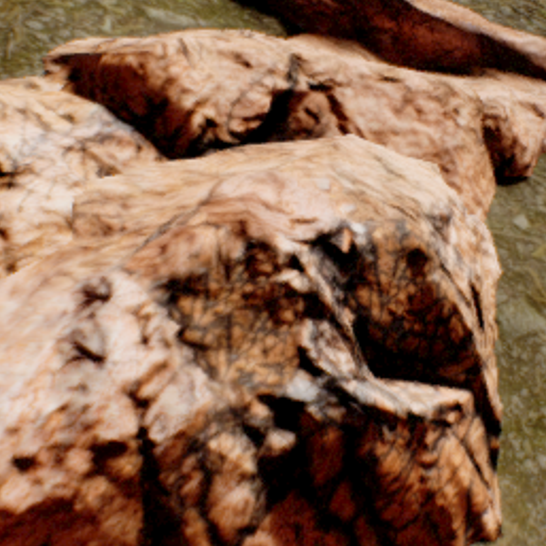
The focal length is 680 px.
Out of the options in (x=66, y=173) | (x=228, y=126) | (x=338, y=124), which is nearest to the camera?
(x=66, y=173)

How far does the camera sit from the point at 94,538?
13.5 metres

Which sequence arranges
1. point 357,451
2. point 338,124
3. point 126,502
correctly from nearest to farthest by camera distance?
point 126,502
point 357,451
point 338,124

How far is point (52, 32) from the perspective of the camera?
83.8 feet

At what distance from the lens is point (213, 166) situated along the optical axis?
2135cm

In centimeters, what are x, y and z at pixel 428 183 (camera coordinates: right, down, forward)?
(458, -266, 1936)

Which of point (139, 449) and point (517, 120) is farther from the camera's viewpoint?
point (517, 120)

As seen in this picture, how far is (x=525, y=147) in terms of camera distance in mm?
27316

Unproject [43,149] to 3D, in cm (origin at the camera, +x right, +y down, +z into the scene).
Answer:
(-653, -372, 2046)

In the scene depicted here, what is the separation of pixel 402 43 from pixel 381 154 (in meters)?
12.8

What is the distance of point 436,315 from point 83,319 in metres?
8.29

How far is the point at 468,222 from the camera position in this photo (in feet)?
69.3

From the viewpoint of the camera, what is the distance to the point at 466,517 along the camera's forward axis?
1752 cm

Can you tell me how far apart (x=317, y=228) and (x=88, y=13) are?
16421mm

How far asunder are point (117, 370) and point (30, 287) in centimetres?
439

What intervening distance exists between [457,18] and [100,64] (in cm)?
1781

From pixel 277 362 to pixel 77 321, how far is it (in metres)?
4.22

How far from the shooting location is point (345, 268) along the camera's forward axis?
633 inches

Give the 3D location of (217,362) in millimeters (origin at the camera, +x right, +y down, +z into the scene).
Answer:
(-1050, 1732, 14814)

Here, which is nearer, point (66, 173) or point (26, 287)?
point (26, 287)

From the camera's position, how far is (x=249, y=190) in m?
17.3

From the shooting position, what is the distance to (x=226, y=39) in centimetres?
2627
